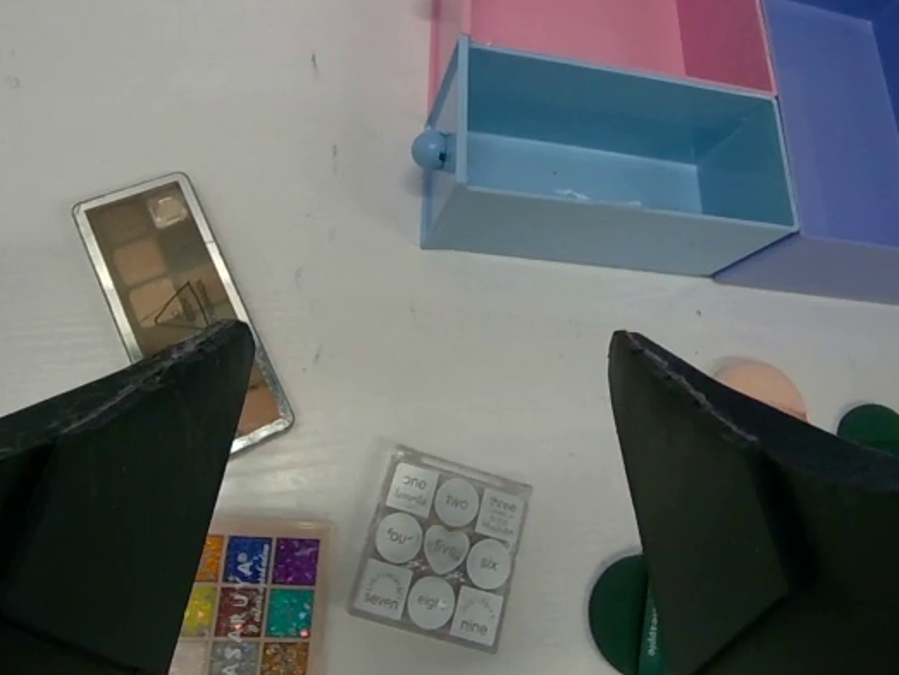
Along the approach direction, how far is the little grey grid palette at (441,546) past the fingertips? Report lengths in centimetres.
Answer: 0.8cm
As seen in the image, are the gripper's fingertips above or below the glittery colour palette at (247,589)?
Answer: Above
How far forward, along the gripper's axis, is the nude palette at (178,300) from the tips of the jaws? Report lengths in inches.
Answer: 3.7in
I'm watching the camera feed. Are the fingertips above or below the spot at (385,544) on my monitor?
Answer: Above
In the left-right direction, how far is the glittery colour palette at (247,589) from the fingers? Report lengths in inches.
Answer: 3.0in to the left
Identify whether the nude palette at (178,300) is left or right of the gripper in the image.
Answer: Left
